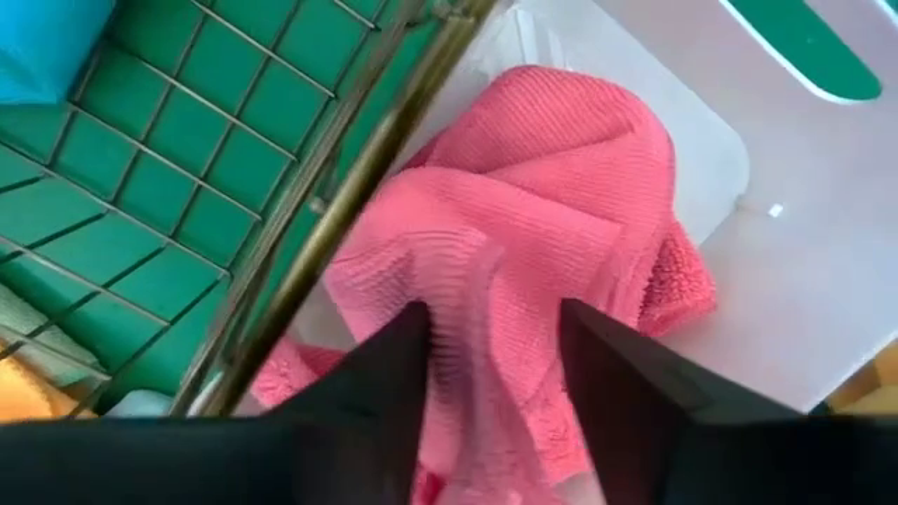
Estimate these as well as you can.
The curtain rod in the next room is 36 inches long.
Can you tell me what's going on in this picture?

Dark gripper fingers are reaching over a crumpled pink cloth in a white plastic bin, next to a metal wire rack or basket on a green surface.

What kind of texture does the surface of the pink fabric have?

Fine ribbed lines

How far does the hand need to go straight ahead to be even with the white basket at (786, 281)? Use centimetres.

Still 4.0 centimetres.

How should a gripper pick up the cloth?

Pinch a fold and lift gently

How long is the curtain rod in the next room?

The curtain rod is 36 inches long.

